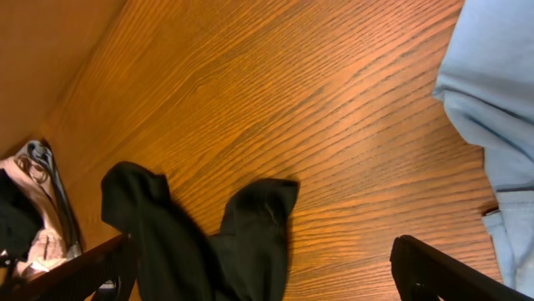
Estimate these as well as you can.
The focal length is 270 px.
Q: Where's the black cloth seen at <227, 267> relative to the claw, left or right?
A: left
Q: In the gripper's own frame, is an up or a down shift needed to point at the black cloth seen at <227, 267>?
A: down
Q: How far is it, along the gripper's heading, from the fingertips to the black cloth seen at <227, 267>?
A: 213 mm
